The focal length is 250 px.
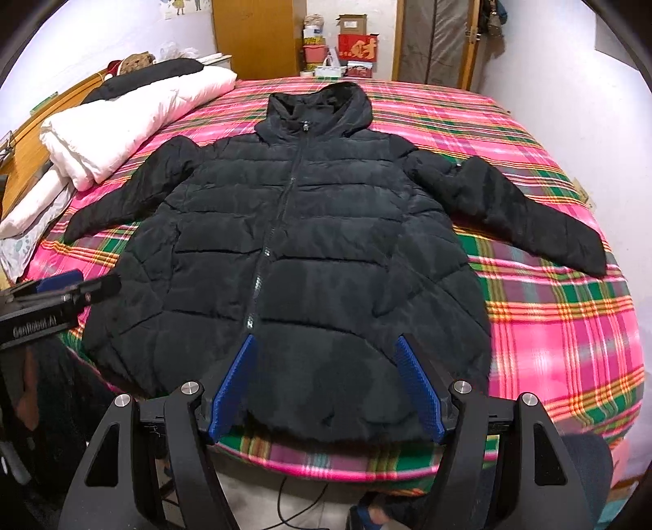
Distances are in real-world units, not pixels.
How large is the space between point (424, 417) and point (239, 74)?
2.783 metres

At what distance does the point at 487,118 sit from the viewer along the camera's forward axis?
2.071 feet

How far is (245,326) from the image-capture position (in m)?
0.237

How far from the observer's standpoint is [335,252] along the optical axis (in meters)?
0.282

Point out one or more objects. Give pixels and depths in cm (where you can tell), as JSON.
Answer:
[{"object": "plaid bed", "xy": [549, 326]}, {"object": "black coat", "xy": [285, 244], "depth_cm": 29.4}]

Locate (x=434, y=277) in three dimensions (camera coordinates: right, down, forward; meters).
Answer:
(0.119, 0.004, 0.255)

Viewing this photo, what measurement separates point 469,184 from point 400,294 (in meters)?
0.238

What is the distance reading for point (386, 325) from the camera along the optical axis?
0.230 m

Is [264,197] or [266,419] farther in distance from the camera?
[264,197]

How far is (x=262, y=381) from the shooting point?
0.680ft

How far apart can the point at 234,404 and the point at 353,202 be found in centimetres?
30.3

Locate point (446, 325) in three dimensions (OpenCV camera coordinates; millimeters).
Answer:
(119, 50, 220)

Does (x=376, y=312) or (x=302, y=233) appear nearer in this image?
(x=376, y=312)

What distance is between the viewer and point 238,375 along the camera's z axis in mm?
89

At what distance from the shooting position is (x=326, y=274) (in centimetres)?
26.5

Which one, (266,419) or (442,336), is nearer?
(266,419)

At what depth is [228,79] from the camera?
0.886 metres

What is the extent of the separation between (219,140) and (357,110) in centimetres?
31.4
